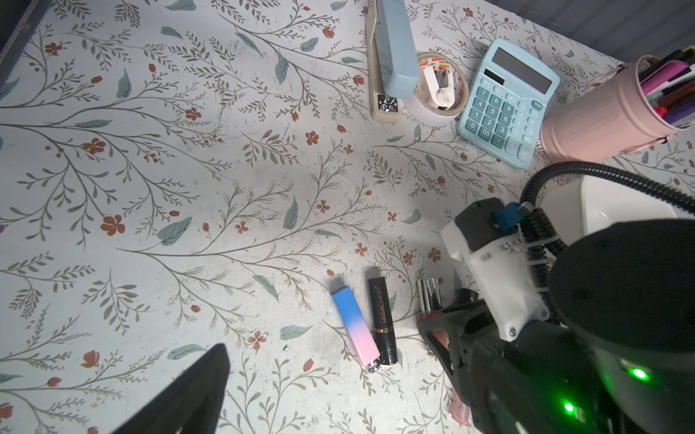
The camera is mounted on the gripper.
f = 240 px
<question>Which way is the light blue calculator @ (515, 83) from the gripper, left or right?</question>
<answer>Going by the photo, right.</answer>
<question>Would a 0.45 m advance of the TCP along its approach vector fall short of the stapler? Answer yes or no.</question>
<answer>No</answer>
<question>How far forward must the end effector still travel before its fingertips come level with the gloss tube @ (356, 326) (meters)?</question>
<answer>It's 0.102 m.</answer>
<question>how far should the hand go to the side and up or down to be in front of the pink pen cup @ (609, 124)
[meters]</question>
<answer>Jog 0.327 m to the right and 0.048 m up.</answer>
<question>In this wrist-cam shot, is the stapler on the left or the right side of the fingers?</question>
<answer>Hmm, right.</answer>
